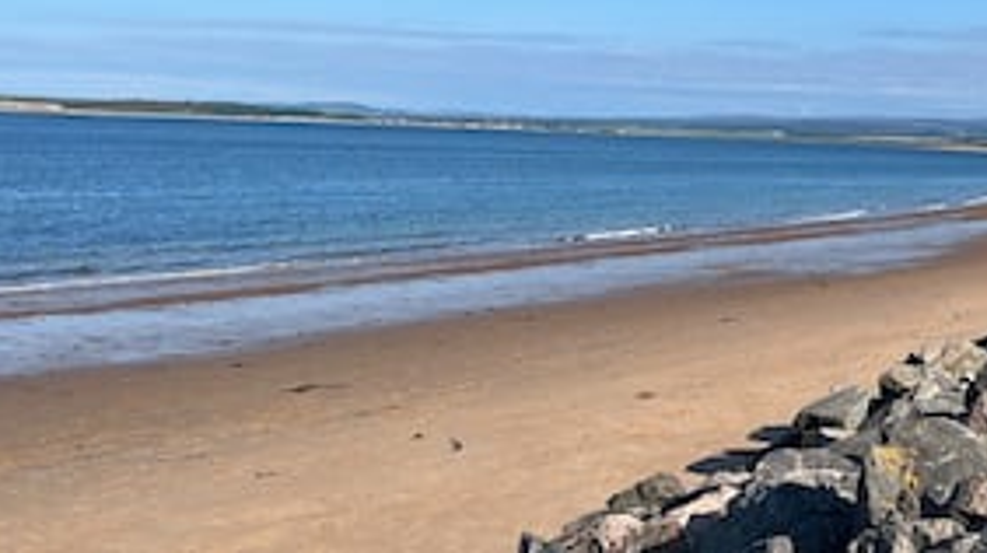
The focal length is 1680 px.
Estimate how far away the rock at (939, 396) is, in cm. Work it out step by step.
Edges: (911, 395), (966, 395)
True span: about 29.8 cm
Span in pixels = 966 - 911 = 55 px
Distance = focal length * true span / span in pixels = 1680 * 29.8 / 55 = 910.3 cm
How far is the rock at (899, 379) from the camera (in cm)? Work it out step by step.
Edges: (878, 384), (926, 373)
True span: about 28.6 cm
Span in pixels = sqrt((926 - 878)^2 + (384 - 373)^2) = 49 px
Distance = focal length * true span / span in pixels = 1680 * 28.6 / 49 = 980.6 cm
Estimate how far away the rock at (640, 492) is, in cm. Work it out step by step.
Edges: (607, 509), (682, 479)
True span: about 35.8 cm
Span in pixels = sqrt((682 - 607)^2 + (509 - 479)^2) = 81 px
Distance = focal length * true span / span in pixels = 1680 * 35.8 / 81 = 742.5 cm
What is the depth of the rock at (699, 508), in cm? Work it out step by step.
Edges: (666, 516), (740, 492)
True span: about 31.0 cm
Span in pixels = sqrt((740 - 666)^2 + (516 - 492)^2) = 78 px
Distance = focal length * true span / span in pixels = 1680 * 31.0 / 78 = 667.7 cm
